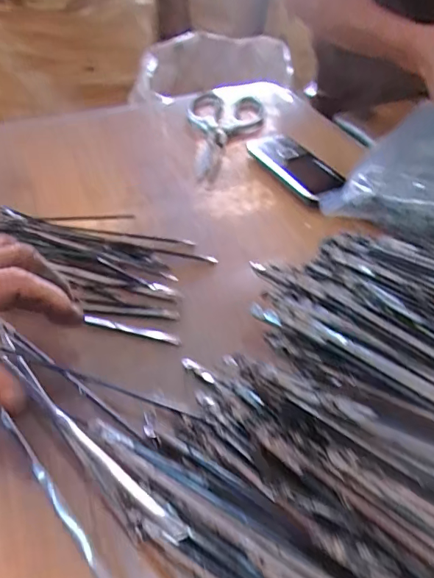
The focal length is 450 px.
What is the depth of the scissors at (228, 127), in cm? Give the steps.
Opposite edges: (209, 91), (209, 184)
Real size across the line of sight ≈ 11.0 cm
Apparent size = 184 − 91 = 93 px
Depth = focal length × real size ÷ apparent size = 450 × 11.0 ÷ 93 = 53.2 cm
